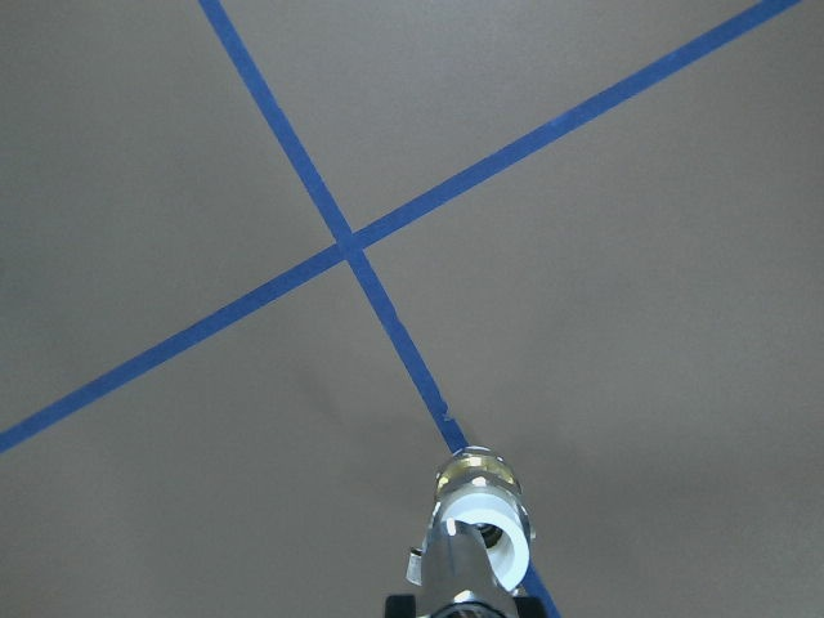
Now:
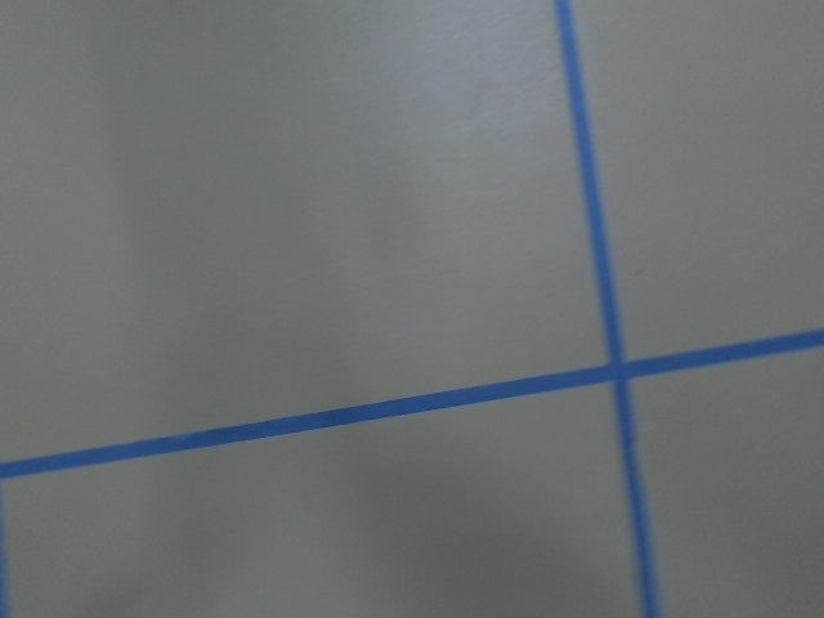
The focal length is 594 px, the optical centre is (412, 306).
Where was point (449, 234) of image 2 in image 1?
out of view
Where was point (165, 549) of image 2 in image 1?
[564, 263]
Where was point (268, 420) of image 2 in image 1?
[633, 77]
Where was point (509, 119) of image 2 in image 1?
out of view
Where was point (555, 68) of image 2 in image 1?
out of view
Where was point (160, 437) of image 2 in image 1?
[513, 142]
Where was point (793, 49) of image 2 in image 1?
out of view
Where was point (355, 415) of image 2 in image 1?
[733, 33]
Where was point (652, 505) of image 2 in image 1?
out of view
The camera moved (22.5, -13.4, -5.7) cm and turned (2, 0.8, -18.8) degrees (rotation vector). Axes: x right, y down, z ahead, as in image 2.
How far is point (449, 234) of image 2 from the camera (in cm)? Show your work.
In image 1: out of view, so can't triangulate
Depth ~ 36.3 cm
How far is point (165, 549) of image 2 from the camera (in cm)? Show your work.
In image 1: (564, 263)
Lens distortion: small
With the camera's turn undone = (564, 263) rotated by (-2, -0.8, 18.8) degrees = (558, 333)
Parallax in x = 558 - 165 = 393 px
Pixels from centre = 558 - 412 = 146 px
Depth = (focal length * move right - pixels from centre * move ahead) / parallax = (594 * 22.5 - 146 * (-5.7)) / 393 = (13365 - (-832.2)) / 393 = 14197.2 / 393 = 36.1 cm
